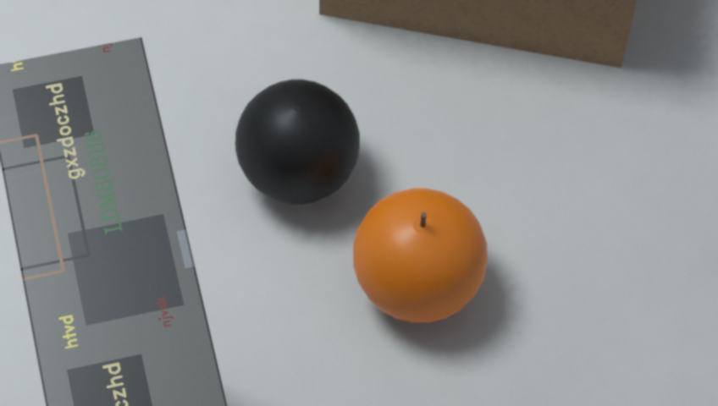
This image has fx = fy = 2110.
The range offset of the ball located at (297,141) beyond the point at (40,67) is 0.25 m.
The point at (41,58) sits 0.73 m from the camera.
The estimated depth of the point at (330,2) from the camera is 1.07 m.
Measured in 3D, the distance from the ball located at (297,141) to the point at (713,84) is 0.23 m.
